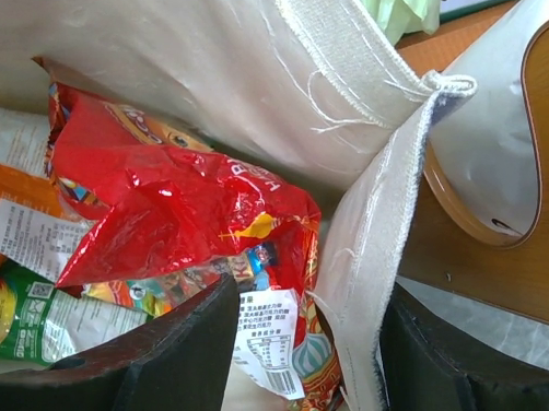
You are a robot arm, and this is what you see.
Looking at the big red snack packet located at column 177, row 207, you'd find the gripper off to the right in this shot.
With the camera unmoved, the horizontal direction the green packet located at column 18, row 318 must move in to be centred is right.
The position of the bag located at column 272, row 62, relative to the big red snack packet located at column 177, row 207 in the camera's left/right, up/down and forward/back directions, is 4 cm to the right, 6 cm up and 1 cm back.
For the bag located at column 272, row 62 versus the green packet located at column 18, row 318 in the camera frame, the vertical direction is up.
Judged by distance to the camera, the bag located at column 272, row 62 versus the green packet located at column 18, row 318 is closer.
